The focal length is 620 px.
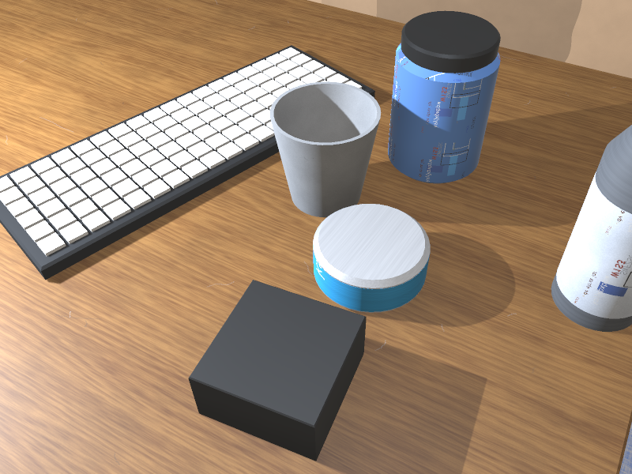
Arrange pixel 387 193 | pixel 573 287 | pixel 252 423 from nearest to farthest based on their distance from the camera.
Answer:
pixel 252 423 → pixel 573 287 → pixel 387 193

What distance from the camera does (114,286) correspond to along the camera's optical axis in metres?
0.464

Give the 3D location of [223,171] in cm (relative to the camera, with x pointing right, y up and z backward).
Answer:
(-8.0, 5.7, -53.8)

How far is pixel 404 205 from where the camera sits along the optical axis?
1.710 ft

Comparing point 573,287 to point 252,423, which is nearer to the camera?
point 252,423

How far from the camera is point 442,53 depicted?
45.4 centimetres

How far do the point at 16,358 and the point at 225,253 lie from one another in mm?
164

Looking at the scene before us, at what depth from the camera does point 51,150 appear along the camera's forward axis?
58.4 centimetres

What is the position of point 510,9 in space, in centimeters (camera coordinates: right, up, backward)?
(25.9, 30.3, -81.9)

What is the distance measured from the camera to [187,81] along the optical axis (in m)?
0.666

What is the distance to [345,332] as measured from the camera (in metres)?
0.378

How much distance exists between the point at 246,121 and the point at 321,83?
0.353ft

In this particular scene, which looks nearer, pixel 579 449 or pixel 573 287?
pixel 579 449

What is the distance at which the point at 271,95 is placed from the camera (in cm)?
61.4

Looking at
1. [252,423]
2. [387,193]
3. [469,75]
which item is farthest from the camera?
[387,193]

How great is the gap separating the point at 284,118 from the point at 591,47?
509mm

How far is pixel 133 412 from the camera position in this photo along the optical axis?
0.390 m

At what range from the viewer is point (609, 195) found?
0.362 metres

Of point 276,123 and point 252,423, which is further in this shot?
point 276,123

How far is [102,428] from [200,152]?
0.258 metres

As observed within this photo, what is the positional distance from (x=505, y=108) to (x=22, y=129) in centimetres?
48.2

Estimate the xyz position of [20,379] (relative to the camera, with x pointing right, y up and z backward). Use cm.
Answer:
(-19.6, -9.5, -40.8)

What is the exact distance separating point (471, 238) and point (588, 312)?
0.352 feet
